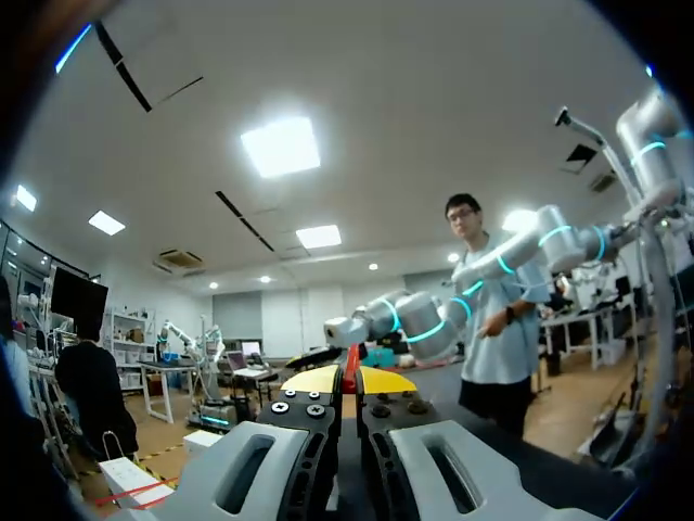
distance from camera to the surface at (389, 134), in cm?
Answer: 172.5 centimeters
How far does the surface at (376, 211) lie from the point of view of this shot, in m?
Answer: 2.923 meters
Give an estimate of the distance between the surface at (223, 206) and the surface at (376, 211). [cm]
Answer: 192.2 centimeters
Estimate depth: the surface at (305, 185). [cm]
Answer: 226.3 centimeters
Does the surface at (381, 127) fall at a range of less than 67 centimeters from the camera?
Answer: Nope
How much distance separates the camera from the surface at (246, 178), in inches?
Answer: 78.5 inches
